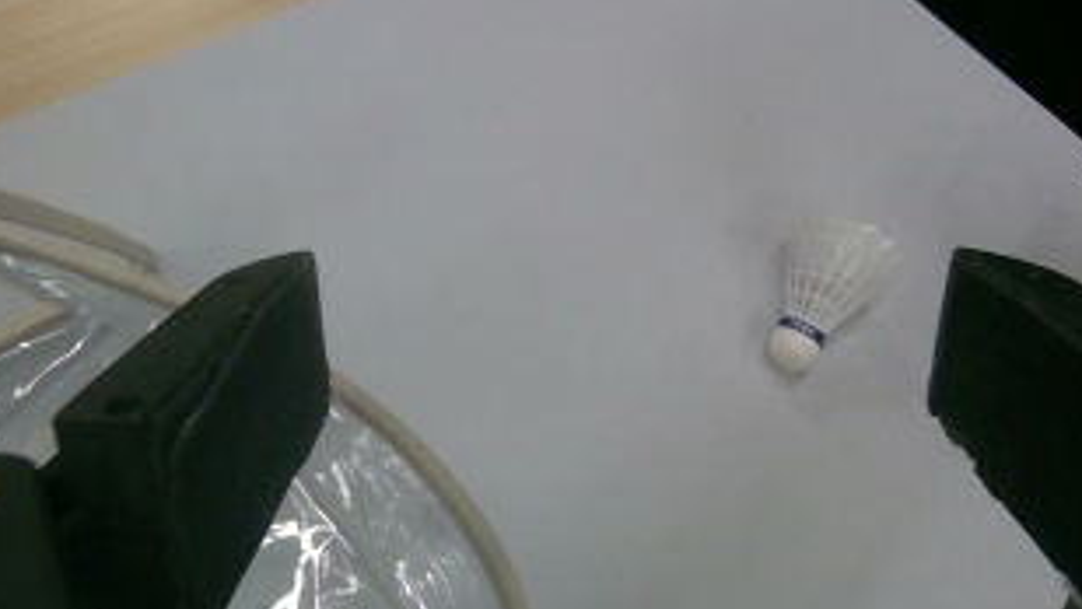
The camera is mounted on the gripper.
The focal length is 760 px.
the white feather shuttlecock located at (845, 257) span across (cm) ... 4.2
the white feather shuttlecock located at (845, 257) end-to-end length (cm) ... 7.1
